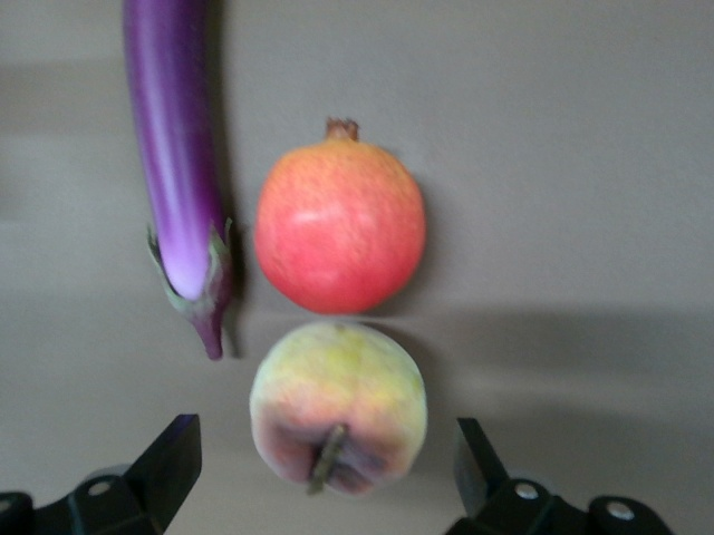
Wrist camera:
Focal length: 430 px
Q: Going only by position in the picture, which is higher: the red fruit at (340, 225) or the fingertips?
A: In the picture, the red fruit at (340, 225) appears higher than the fingertips.
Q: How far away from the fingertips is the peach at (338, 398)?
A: 1.3 centimetres in a straight line.
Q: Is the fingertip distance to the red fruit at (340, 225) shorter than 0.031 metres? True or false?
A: False.
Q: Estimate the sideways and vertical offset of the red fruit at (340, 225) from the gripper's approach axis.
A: Move the gripper 0.3 centimetres right and 7.6 centimetres up.
